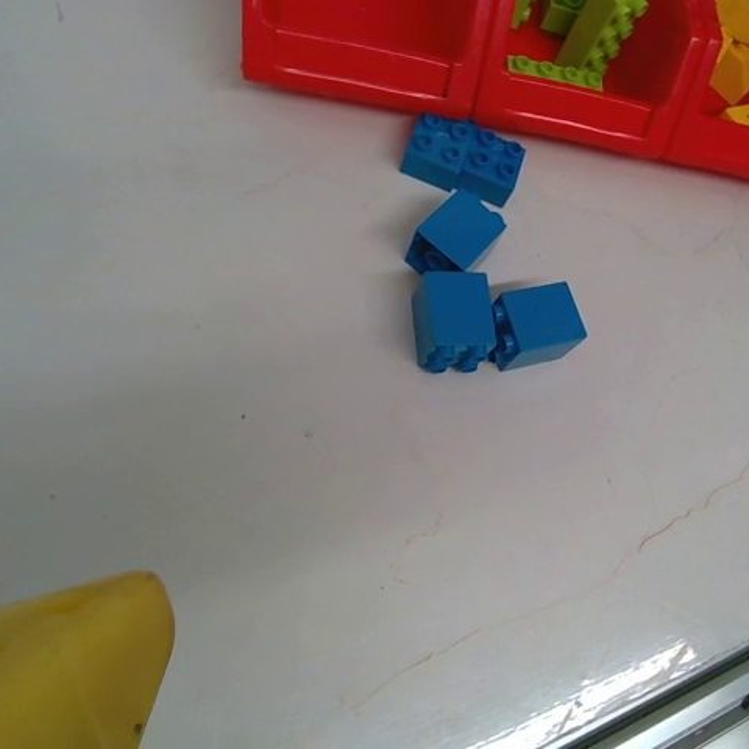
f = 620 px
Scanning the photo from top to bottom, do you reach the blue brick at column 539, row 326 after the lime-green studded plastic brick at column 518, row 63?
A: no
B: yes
B: yes
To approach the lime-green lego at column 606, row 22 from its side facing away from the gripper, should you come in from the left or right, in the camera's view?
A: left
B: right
B: right
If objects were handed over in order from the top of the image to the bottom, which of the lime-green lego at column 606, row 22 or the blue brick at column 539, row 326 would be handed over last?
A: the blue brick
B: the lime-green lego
A: the blue brick
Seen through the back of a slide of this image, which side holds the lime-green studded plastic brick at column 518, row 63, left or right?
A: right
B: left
B: left
